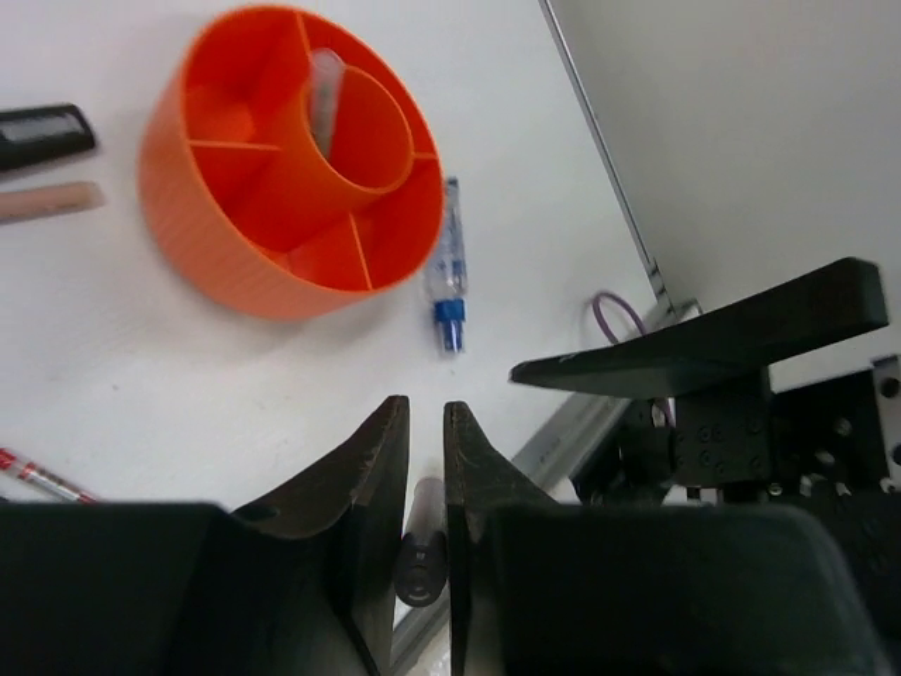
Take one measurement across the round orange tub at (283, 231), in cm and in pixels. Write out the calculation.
True size: about 15.9 cm
Edges: (220, 301), (370, 51)
Size in the image = sqrt((370 - 220)^2 + (301 - 51)^2) = 292 px
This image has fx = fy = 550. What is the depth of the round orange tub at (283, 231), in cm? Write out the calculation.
Depth = focal length * true size / size in the image = 550 * 15.9 / 292 = 29.9 cm
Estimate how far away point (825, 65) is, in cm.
59.0
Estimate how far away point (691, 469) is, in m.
0.226
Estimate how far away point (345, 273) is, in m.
0.281
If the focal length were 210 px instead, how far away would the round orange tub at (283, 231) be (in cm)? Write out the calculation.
Depth = focal length * true size / size in the image = 210 * 15.9 / 292 = 11.4 cm
